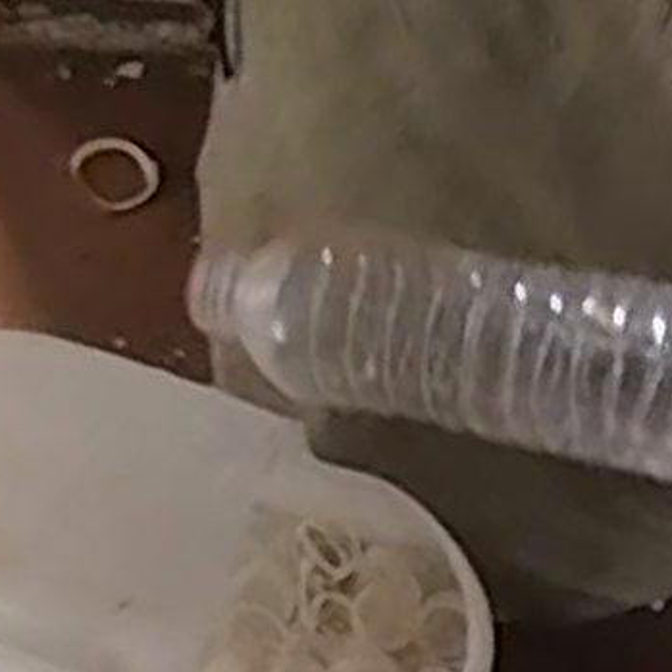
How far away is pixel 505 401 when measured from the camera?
0.433 metres

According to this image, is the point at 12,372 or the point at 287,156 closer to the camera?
the point at 12,372

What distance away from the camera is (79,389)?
23.24 inches

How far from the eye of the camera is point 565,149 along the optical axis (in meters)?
0.547

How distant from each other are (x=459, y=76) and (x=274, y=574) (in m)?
0.280

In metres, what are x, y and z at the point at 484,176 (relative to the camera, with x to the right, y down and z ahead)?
(0.058, -0.062, 0.580)

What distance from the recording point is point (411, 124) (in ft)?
1.939

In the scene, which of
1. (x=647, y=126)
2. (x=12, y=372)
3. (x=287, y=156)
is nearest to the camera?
(x=647, y=126)

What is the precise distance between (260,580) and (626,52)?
1.081 feet

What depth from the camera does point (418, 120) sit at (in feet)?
1.927

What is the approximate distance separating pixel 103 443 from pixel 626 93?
0.795 ft

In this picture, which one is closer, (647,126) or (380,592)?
(647,126)

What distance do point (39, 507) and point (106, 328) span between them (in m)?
0.416

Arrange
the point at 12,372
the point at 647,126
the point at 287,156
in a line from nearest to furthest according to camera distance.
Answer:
1. the point at 647,126
2. the point at 12,372
3. the point at 287,156

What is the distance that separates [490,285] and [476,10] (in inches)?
5.60

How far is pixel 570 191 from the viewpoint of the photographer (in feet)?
1.825

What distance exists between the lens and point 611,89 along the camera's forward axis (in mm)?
525

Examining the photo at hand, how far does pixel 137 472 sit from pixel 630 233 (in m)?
0.214

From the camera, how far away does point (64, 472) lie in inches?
23.23

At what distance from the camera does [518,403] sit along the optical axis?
1.418ft

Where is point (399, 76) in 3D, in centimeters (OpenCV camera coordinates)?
(2.5, -10.1, 58.3)

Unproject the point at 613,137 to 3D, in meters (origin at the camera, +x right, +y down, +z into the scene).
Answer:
(0.100, -0.072, 0.536)
